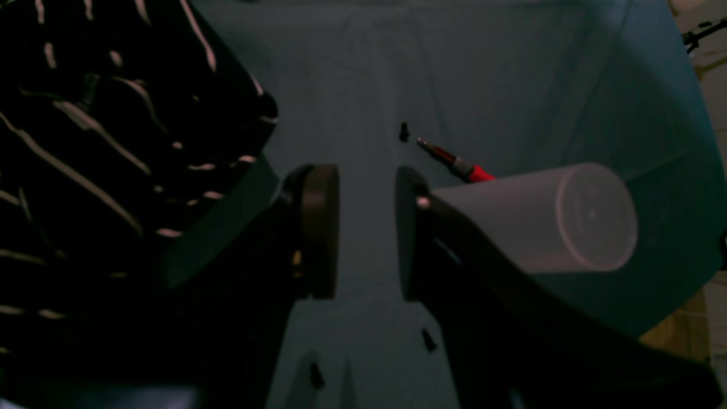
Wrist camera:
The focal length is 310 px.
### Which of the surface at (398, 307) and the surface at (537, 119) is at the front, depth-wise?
surface at (398, 307)

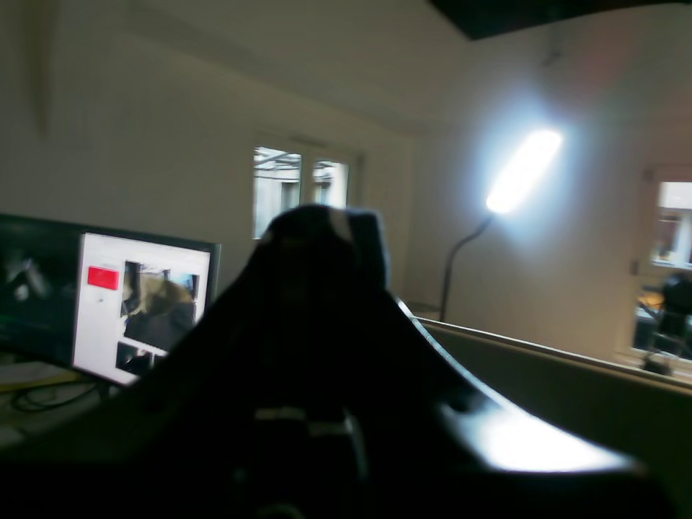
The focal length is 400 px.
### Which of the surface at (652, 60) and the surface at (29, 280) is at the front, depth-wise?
surface at (29, 280)

